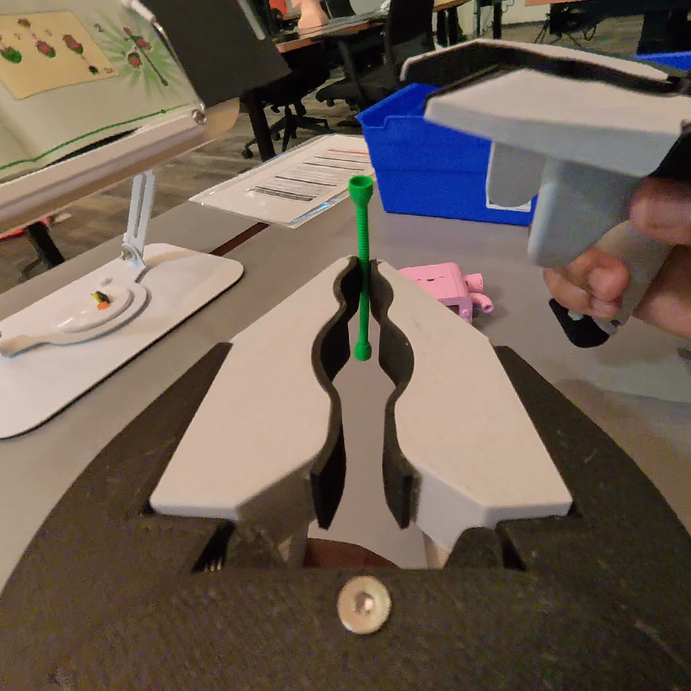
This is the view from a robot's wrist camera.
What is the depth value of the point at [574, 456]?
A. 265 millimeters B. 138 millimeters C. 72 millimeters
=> C.
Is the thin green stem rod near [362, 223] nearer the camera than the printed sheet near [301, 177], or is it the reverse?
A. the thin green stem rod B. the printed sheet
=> A.
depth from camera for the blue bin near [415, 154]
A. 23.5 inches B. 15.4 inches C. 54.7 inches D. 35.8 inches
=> B.
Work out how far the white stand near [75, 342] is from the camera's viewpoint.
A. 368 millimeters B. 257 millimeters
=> A.
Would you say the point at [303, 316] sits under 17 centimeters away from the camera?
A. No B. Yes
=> B.
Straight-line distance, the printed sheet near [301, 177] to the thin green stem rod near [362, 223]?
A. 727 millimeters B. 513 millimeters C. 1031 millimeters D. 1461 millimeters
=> B.
